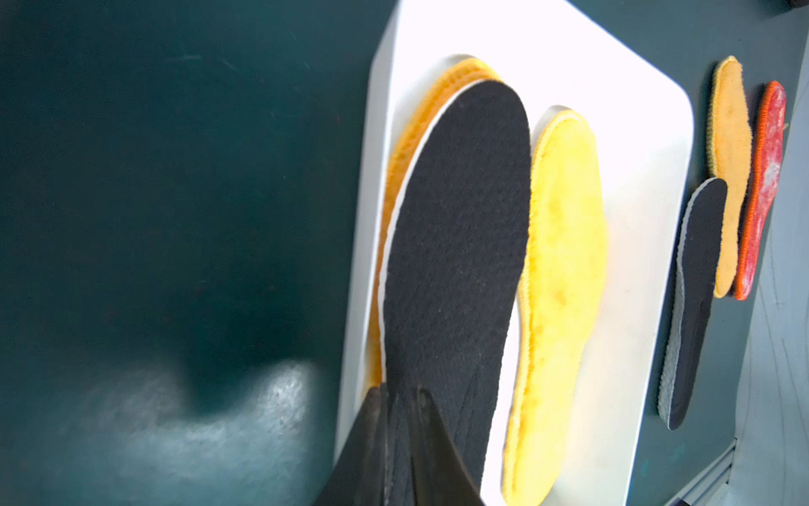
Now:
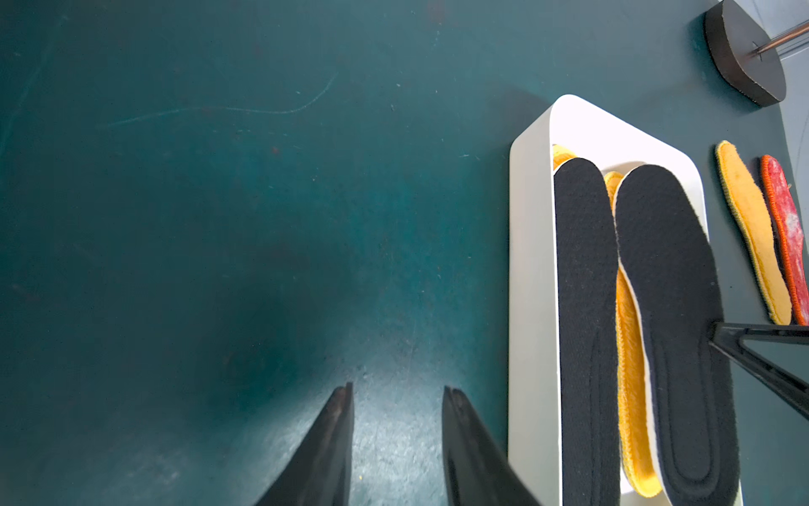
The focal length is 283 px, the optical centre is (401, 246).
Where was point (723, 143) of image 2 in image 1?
[728, 60]
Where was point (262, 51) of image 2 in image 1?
out of view
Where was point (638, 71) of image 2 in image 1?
out of view
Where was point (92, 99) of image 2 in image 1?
out of view
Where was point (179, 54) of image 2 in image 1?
out of view
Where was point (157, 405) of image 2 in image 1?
out of view
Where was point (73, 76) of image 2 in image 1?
out of view
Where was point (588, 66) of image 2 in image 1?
out of view
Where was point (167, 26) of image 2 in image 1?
out of view
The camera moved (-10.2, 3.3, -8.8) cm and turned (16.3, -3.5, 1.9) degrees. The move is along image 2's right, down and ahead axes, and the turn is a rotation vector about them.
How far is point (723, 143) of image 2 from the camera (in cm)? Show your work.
Match in image 1: (728, 60)
Lens distortion: small, but non-square pixels can throw off triangulation
Estimated depth: about 35.0 cm
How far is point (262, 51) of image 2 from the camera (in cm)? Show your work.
Match in image 1: out of view, so can't triangulate
Estimated depth: about 14.3 cm
